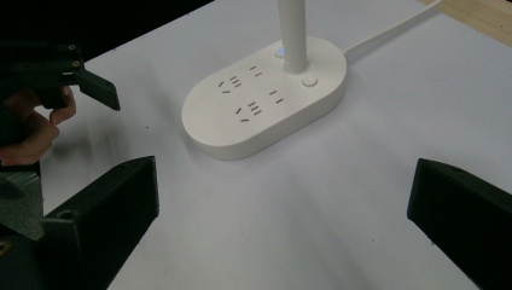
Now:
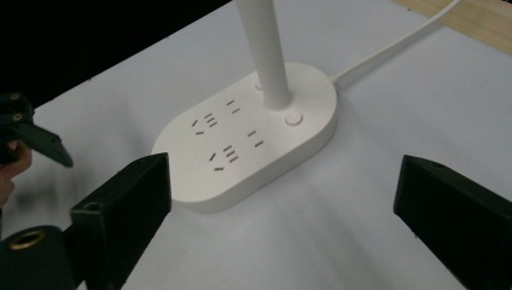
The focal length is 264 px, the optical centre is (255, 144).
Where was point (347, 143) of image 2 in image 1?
[353, 106]
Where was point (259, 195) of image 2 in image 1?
[276, 146]
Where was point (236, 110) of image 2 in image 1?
[258, 74]
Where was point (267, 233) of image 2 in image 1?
[284, 176]
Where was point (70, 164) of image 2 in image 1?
[118, 109]
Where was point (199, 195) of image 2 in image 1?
[228, 140]
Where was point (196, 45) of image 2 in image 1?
[216, 22]
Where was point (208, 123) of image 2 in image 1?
[233, 84]
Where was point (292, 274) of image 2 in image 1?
[306, 206]
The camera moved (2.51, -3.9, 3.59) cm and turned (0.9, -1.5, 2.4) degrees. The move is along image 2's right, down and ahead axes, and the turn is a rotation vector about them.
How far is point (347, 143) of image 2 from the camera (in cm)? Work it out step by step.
Match in image 1: (353, 106)
Lens distortion: small
Without the rotation = (353, 106) rotated by (-0.9, 1.5, -2.4) degrees = (359, 106)
Shift in y = 106 - 143 = -37 px
Pixels from centre = 106 - 144 = -38 px
Depth = (focal length · move down - pixels from centre · move ahead) / shift = (264 · (-3.9) - (-38) · 3.59) / (-37) = (-1029.6 - (-136.42)) / (-37) = -893.18 / (-37) = 24.1 cm
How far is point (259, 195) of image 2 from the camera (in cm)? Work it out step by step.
Match in image 1: (276, 146)
Lens distortion: small
Without the rotation = (276, 146) rotated by (-0.9, 1.5, -2.4) degrees = (283, 149)
Shift in y = 149 - 195 = -46 px
Pixels from centre = 149 - 144 = 5 px
Depth = (focal length · move down - pixels from centre · move ahead) / shift = (264 · (-3.9) - 5 · 3.59) / (-46) = (-1029.6 - 17.95) / (-46) = -1047.55 / (-46) = 22.8 cm
